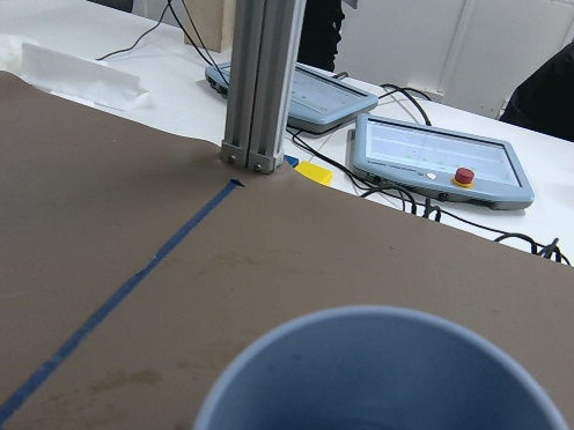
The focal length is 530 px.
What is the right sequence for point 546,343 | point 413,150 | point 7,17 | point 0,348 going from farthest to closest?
1. point 7,17
2. point 413,150
3. point 546,343
4. point 0,348

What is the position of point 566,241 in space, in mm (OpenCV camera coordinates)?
(428, 40, 796)

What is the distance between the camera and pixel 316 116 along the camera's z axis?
95.5cm

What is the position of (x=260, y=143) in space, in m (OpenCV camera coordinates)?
(-0.028, -0.078, 0.594)

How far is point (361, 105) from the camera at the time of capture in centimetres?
103.2

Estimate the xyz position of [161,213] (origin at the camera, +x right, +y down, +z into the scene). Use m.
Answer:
(-0.122, -0.001, 0.529)

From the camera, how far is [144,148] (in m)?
0.629

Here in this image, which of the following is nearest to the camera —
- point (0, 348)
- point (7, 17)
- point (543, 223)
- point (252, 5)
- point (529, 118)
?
point (0, 348)

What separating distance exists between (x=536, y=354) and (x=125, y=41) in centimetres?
108.9

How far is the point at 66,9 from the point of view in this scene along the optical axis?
133.6 centimetres

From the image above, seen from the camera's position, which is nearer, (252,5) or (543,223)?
(252,5)

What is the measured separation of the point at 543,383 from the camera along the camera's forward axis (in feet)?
1.362

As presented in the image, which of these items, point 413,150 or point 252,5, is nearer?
point 252,5

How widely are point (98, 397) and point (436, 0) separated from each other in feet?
7.305

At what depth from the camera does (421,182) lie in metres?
0.820

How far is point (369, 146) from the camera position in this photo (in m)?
0.896

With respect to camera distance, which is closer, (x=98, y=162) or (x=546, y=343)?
(x=546, y=343)

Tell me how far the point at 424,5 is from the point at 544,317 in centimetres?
201.6

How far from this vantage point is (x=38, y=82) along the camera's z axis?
0.964 meters

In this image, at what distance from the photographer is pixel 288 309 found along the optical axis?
44.5 cm

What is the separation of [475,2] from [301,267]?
2031 millimetres

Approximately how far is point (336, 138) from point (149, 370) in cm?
66.8

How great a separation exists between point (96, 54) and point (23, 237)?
0.758m
